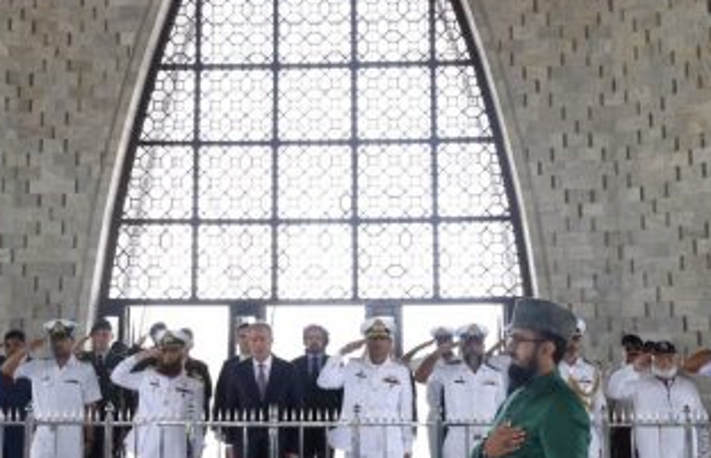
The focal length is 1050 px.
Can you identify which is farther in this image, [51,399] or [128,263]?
[128,263]

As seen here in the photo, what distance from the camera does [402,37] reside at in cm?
1173

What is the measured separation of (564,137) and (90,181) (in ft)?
16.6

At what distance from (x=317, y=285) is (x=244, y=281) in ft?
2.60

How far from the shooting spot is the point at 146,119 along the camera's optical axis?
1156cm

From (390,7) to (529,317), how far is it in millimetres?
8728

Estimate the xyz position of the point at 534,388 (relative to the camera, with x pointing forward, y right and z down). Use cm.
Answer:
(348, 58, 52)

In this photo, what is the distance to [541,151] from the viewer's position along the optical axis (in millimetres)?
11142

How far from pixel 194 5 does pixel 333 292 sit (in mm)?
3613

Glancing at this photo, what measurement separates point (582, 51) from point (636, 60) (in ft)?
1.98

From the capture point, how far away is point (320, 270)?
1134cm

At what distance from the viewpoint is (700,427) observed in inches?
193

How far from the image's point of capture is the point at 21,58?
1096 cm

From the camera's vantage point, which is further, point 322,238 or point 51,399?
point 322,238

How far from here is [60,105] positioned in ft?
36.4

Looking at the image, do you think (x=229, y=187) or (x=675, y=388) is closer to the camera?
(x=675, y=388)

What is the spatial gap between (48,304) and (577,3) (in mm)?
6420

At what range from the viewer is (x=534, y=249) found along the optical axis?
11067 millimetres

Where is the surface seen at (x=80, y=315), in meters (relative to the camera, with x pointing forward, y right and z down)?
(10.97, -2.90, 0.91)

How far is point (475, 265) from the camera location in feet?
37.2

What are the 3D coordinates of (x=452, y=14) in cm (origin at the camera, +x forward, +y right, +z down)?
(1172, 108, -240)
